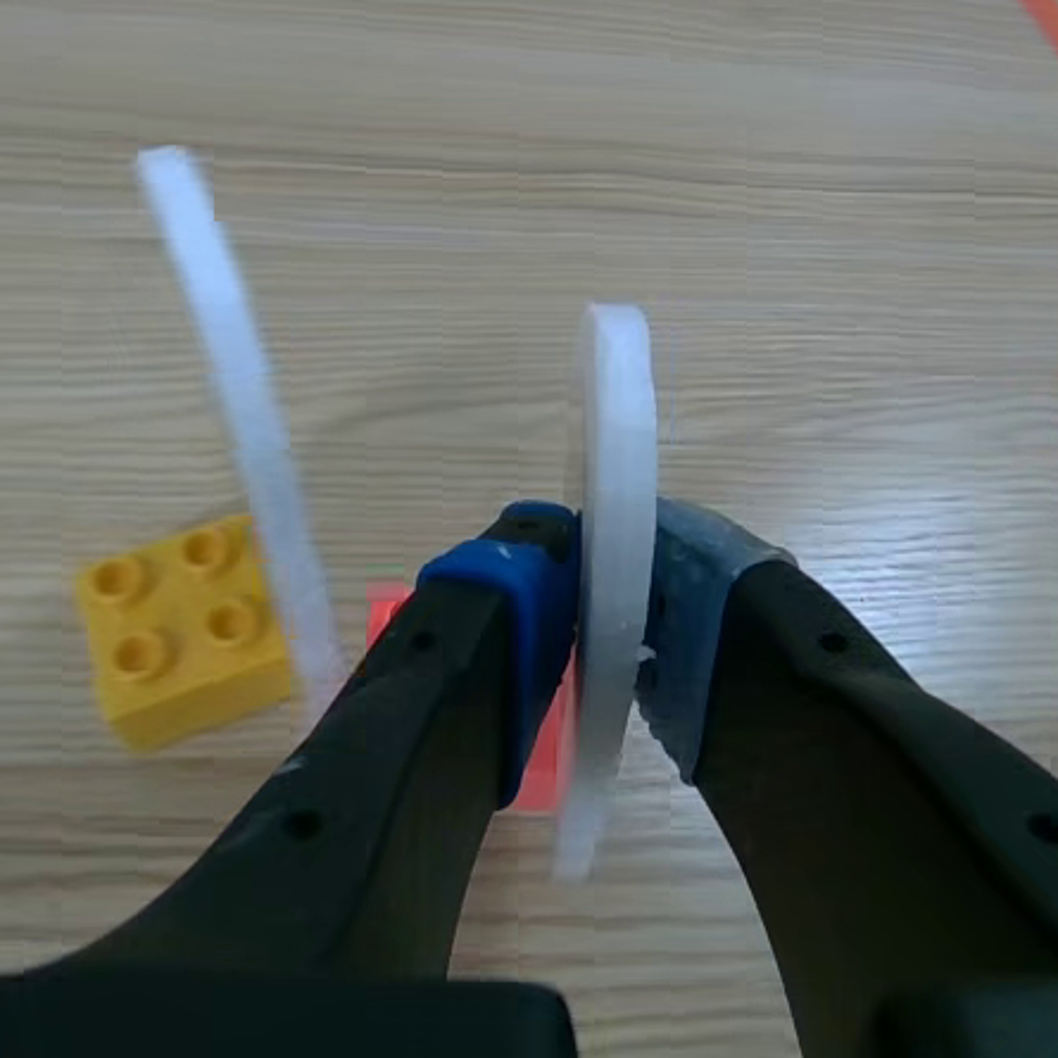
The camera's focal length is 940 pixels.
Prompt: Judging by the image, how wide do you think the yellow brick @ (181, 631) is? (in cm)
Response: 3.1

